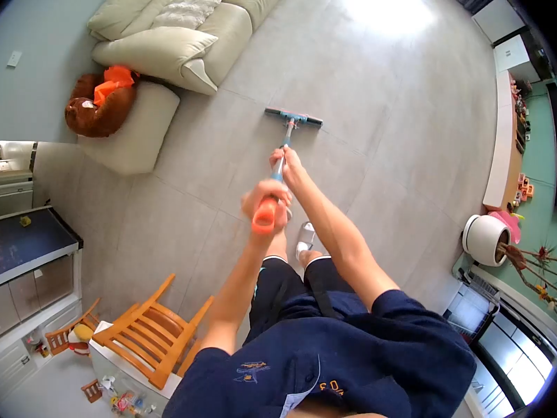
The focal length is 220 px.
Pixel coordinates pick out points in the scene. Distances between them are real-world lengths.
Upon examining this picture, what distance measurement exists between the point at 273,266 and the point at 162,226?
3.747 ft

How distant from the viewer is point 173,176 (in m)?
1.43

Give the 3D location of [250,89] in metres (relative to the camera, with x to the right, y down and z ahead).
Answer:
(-0.180, -0.838, 1.330)

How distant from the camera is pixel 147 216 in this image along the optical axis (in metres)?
1.51

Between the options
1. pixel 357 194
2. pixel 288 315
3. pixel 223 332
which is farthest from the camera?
pixel 357 194

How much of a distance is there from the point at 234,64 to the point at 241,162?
2.603ft

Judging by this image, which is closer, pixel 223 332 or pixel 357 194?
pixel 223 332

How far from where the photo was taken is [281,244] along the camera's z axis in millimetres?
1062

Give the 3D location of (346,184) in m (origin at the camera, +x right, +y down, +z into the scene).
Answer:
(0.474, -0.169, 1.441)

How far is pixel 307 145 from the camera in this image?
1340 millimetres

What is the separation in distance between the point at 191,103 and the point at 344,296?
149.6cm

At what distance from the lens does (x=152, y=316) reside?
43.18 inches

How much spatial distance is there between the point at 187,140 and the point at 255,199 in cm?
129.3

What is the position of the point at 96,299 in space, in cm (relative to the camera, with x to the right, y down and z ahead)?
(-207.0, 103.7, 162.7)

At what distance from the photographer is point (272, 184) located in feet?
1.12

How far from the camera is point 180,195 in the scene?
143.7 centimetres

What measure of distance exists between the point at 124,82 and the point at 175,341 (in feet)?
5.29

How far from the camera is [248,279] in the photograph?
410 millimetres

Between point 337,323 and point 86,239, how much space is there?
8.094 ft

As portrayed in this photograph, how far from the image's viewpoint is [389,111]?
1328 mm

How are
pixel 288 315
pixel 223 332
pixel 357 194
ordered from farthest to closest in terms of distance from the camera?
pixel 357 194 → pixel 288 315 → pixel 223 332

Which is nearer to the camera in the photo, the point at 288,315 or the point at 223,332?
the point at 223,332
